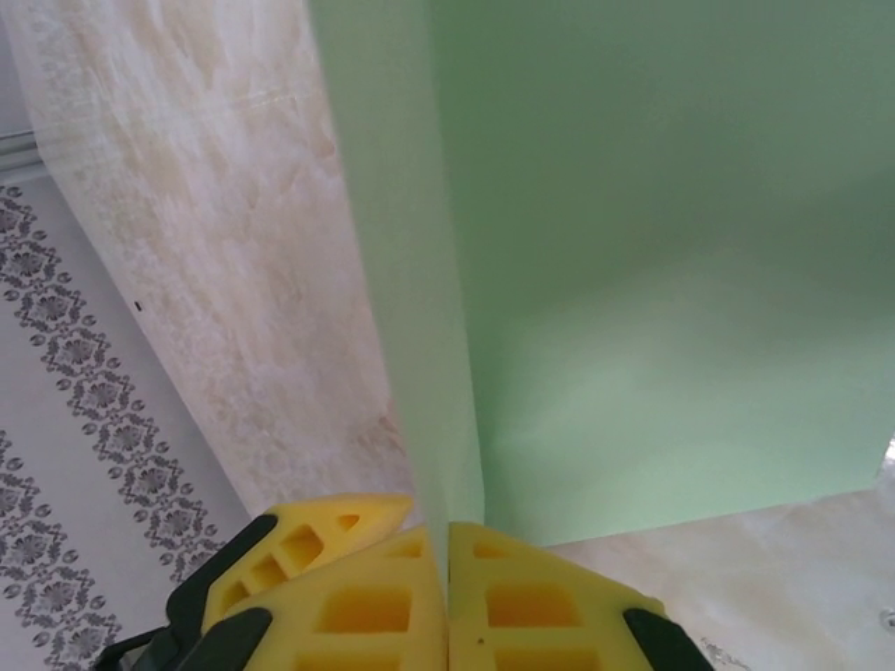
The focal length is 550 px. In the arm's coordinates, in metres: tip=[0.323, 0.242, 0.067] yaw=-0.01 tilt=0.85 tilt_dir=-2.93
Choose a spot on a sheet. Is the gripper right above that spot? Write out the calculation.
Sheet: at (631, 281)
Going straight down, the gripper lands at: (624, 409)
Gap right in the picture ~ -0.005 m
Gap up in the picture ~ 0.030 m
Picture right, in the arm's axes = (cos(yaw), sin(yaw)) = (cos(-0.01), sin(-0.01)) = (1.000, -0.010)
Picture up, in the arm's axes = (-sin(yaw), cos(yaw)) = (0.010, 1.000)
Move = gap right * picture right + gap up * picture up = -0.005 * (1.000, -0.010) + 0.030 * (0.010, 1.000) = (-0.005, 0.030) m
Target = tip + move = (0.323, 0.242) + (-0.005, 0.030) = (0.318, 0.272) m
Length of the move = sqrt((-0.005)**2 + 0.030**2) = 0.030 m
Lined up (within 0.02 m)? 0.030 >= 0.02, so no
